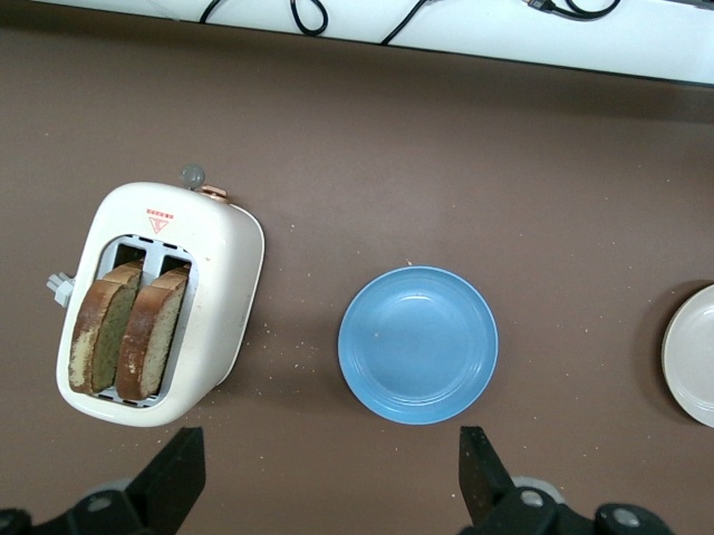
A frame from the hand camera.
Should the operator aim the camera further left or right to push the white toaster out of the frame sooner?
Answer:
Right.
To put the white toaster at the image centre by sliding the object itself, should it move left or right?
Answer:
Right.
